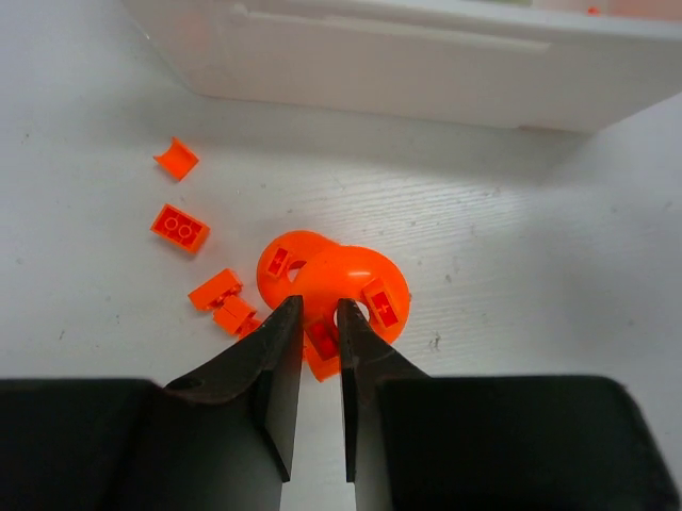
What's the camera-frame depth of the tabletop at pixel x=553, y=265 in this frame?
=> Approx. 229 mm.
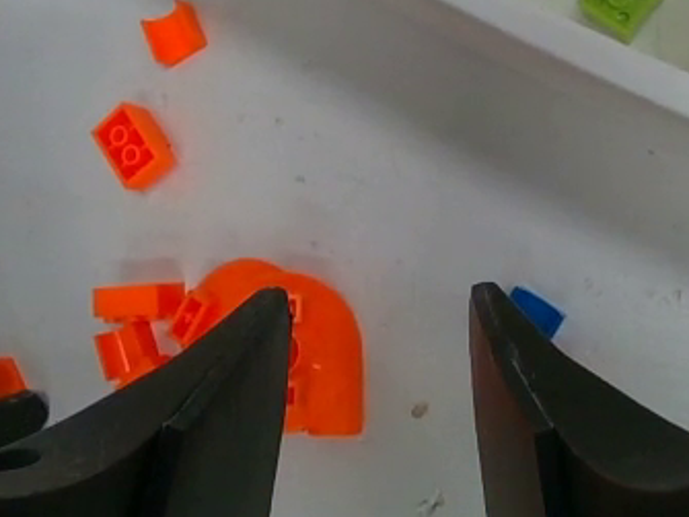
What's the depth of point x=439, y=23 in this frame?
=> Approx. 227 mm.
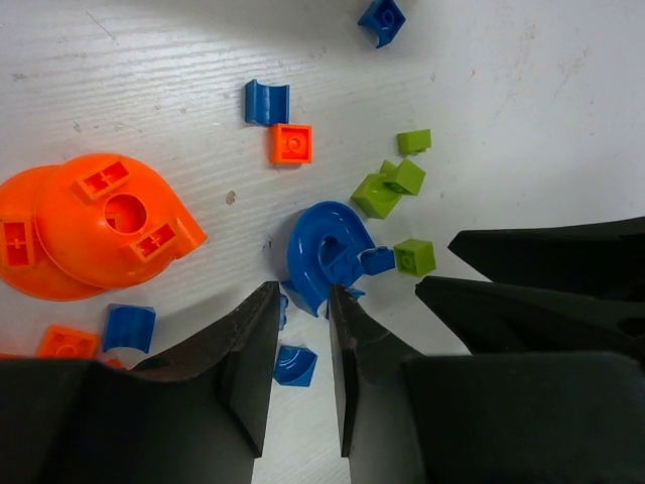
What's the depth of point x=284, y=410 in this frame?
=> Approx. 192 mm.
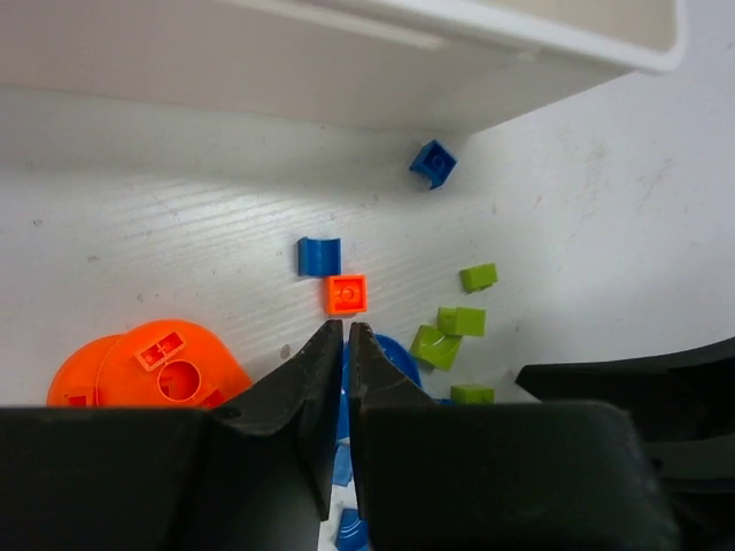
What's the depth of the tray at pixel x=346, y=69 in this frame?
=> Approx. 144 mm.
